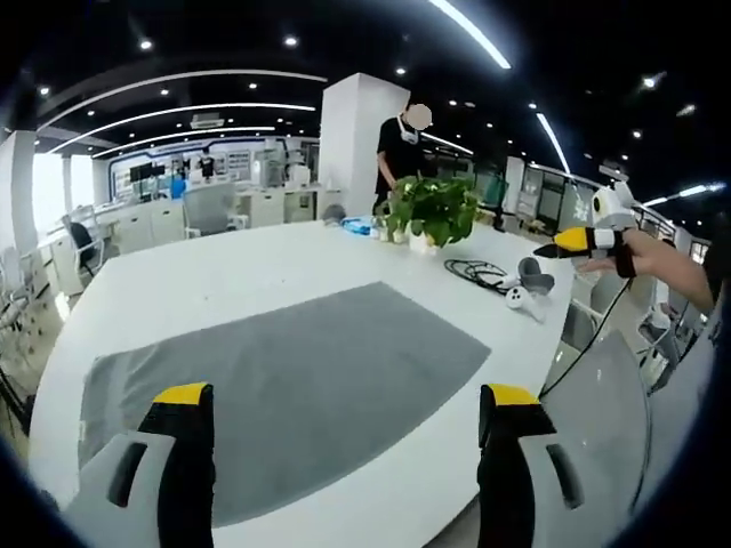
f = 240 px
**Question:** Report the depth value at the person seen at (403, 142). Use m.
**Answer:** It's 1.608 m away.

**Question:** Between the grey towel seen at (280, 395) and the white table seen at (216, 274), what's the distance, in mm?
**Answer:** I'd say 460 mm.

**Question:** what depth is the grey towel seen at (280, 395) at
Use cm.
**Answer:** Somewhere near 29.2 cm.

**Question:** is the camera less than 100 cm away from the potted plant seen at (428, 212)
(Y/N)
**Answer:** Y

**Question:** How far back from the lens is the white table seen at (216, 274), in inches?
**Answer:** It's 23.7 in away.

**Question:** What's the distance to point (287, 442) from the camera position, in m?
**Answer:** 0.228 m from the camera.

